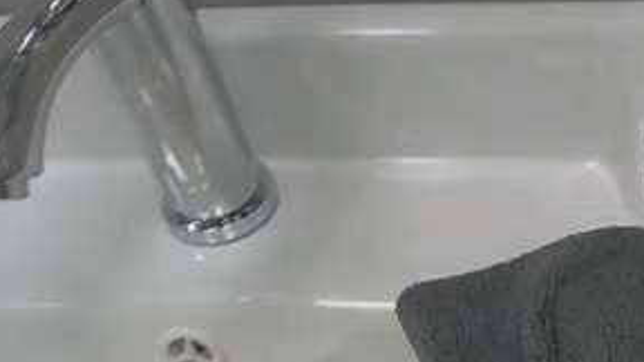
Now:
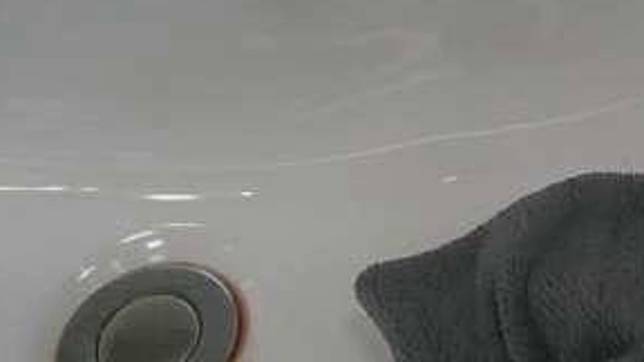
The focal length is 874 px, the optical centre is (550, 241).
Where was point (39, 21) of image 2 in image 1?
out of view
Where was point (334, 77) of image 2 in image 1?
out of view
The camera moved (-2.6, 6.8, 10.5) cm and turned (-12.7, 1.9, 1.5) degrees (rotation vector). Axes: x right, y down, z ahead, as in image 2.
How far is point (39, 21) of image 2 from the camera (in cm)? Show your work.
Same point in image 1: out of view, so can't triangulate
Depth by eye: about 27.3 cm
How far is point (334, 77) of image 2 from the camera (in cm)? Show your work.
Same point in image 1: out of view, so can't triangulate
Depth by eye: about 28.2 cm
